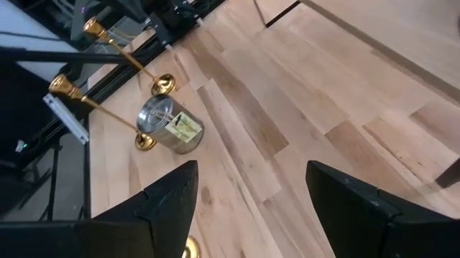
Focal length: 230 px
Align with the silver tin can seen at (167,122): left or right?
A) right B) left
B
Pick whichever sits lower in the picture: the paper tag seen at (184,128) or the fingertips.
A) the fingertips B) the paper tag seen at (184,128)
A
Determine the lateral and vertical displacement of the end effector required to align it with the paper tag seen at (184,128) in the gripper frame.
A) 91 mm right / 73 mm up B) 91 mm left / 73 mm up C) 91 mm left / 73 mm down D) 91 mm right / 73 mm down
C
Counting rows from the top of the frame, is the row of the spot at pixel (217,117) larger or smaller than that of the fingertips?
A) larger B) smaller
B
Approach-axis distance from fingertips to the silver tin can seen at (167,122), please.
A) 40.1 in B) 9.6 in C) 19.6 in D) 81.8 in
B
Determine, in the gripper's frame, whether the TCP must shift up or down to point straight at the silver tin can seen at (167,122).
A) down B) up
A
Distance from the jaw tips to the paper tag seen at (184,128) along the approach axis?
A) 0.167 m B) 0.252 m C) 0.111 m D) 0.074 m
B
